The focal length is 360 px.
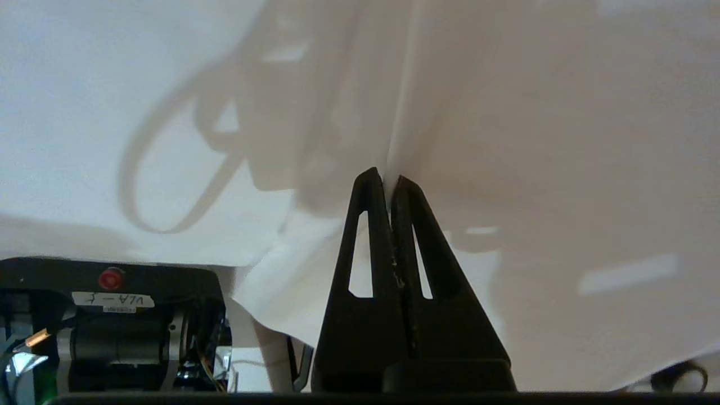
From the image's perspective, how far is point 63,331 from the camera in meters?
0.503
